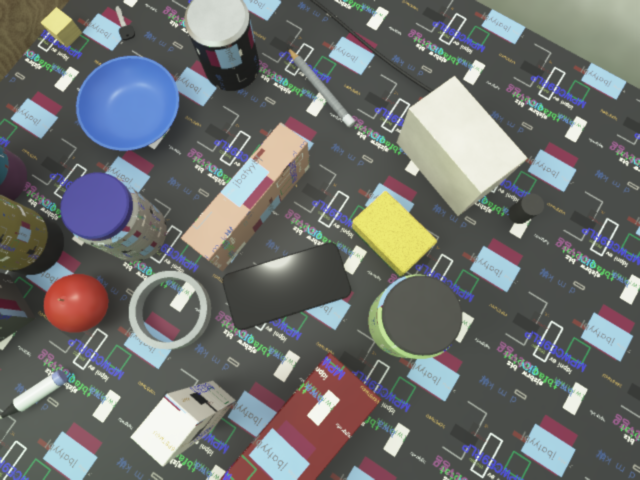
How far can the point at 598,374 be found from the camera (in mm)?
600

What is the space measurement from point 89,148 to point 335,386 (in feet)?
1.435

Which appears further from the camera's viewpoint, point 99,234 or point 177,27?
point 177,27

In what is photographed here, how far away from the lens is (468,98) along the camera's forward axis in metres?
0.569

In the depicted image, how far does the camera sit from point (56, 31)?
0.666 m

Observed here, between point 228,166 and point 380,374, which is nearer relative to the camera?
point 380,374

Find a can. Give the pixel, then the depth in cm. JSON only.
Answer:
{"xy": [223, 42], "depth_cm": 57.3}

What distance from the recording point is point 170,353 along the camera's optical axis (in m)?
0.607

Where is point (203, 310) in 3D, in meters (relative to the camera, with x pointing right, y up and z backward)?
(-0.136, -0.082, -0.594)

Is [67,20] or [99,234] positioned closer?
[99,234]

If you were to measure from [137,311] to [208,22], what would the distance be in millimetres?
343

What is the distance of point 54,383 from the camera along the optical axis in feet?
1.917

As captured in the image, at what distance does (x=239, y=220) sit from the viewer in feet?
1.827

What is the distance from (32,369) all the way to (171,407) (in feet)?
0.941

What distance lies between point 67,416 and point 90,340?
0.089m

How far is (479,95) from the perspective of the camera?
0.676m

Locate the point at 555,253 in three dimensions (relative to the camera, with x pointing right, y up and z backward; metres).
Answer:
(0.292, -0.017, -0.631)

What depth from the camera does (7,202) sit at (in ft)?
1.751
